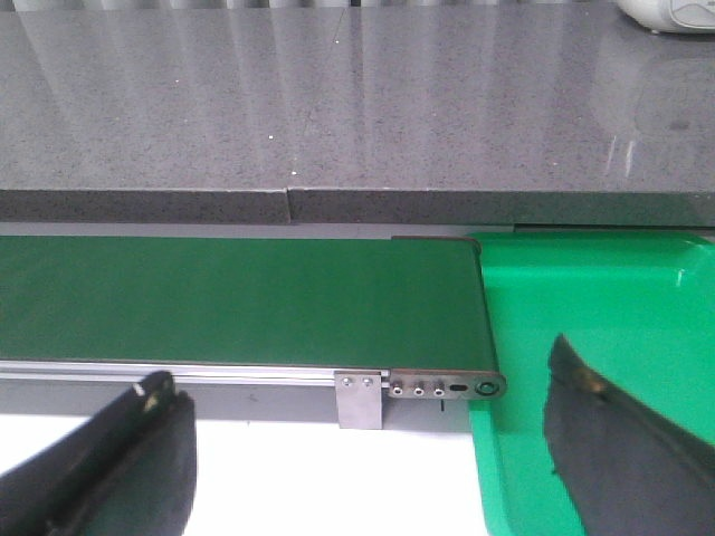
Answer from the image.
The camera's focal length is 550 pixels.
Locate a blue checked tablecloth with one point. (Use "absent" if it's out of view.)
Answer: absent
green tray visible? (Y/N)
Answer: Y
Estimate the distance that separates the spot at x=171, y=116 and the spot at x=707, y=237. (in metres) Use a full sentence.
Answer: A straight line from the spot at x=171, y=116 to the spot at x=707, y=237 would be 0.596 meters long.
